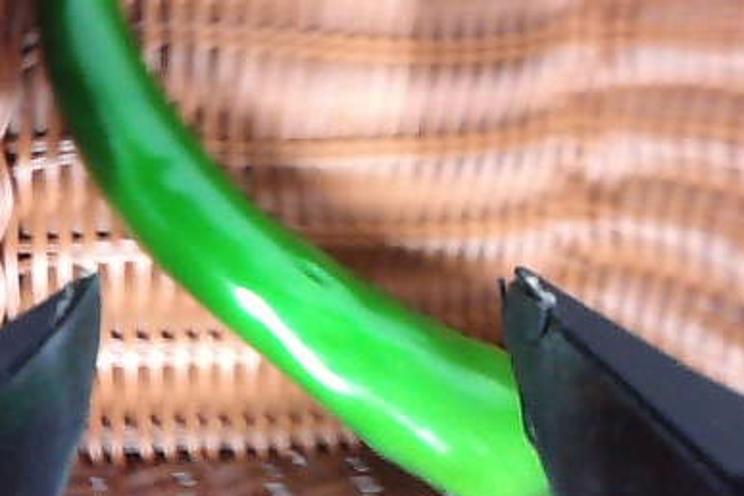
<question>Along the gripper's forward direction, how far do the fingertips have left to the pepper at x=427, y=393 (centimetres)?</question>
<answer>That'd be 3.1 cm.</answer>
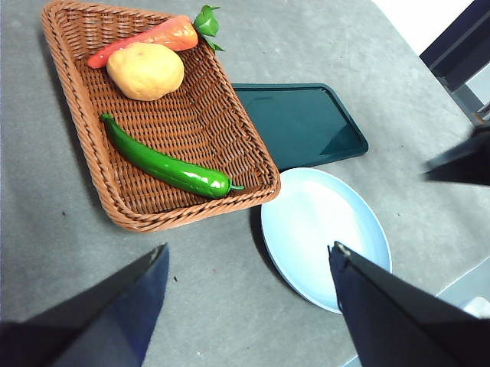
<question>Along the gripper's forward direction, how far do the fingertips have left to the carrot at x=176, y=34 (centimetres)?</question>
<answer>That'd be 36.5 cm.</answer>
